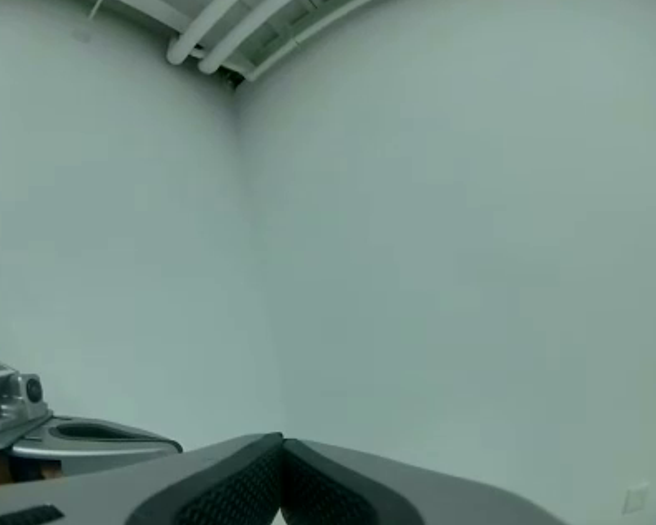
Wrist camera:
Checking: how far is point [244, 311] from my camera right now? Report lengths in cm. Its depth is about 90 cm.
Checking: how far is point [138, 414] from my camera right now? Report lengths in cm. Its depth is about 45 cm.
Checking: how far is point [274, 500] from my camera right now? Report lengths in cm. Its depth is about 7 cm.
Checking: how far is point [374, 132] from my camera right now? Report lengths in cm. Its depth is about 90 cm.
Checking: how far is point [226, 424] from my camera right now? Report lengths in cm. Its depth is about 65 cm.
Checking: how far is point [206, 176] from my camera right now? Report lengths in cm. Its depth is about 97 cm.
